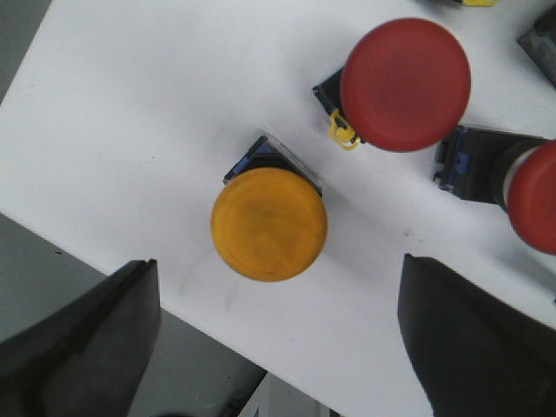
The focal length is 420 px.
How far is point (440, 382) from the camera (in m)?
0.095
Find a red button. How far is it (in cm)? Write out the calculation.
Position in the image: (406, 76)
Edge pixels: (405, 18), (405, 150)
Span in the image = 150 - 18 = 132 px
Physical span ≈ 3.8 cm
Distance from the camera = focal length · physical span / span in the image = 420 · 3.8 / 132 = 12.1 cm
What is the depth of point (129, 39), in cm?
19.6
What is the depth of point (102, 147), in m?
0.207
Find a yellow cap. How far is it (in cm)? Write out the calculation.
Position in the image: (269, 221)
Edge pixels: (211, 224), (327, 224)
Span in the image = 327 - 211 = 116 px
Physical span ≈ 3.8 cm
Distance from the camera = focal length · physical span / span in the image = 420 · 3.8 / 116 = 13.8 cm
